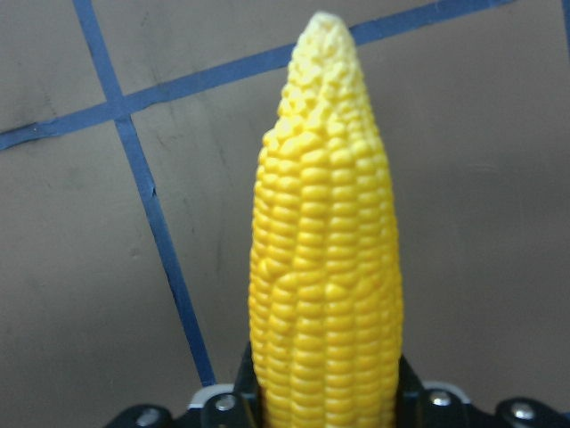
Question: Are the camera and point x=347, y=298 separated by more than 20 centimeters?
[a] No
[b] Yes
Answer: [a] No

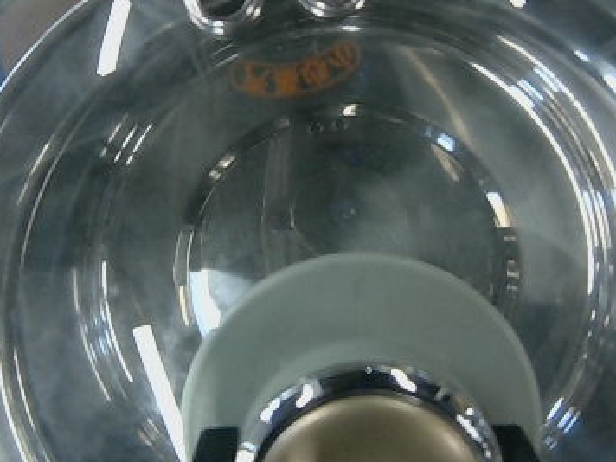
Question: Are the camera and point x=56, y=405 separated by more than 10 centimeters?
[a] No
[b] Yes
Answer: [b] Yes

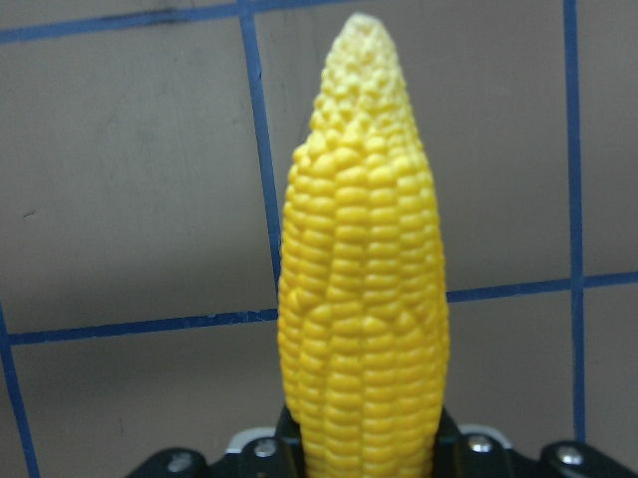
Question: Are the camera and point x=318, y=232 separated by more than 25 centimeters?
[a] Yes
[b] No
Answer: [b] No

